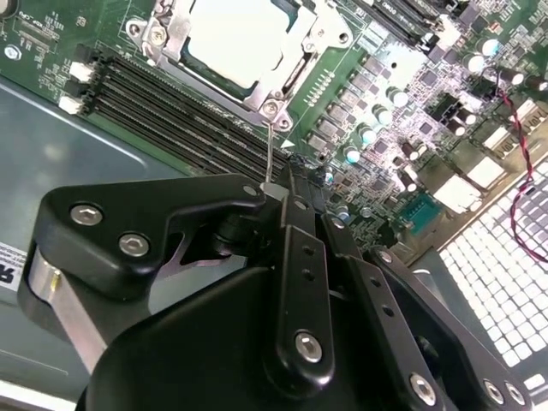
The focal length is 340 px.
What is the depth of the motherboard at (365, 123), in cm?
19.3
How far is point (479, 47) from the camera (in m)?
0.175
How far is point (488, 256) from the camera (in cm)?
17.5
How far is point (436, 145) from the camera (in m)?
0.208
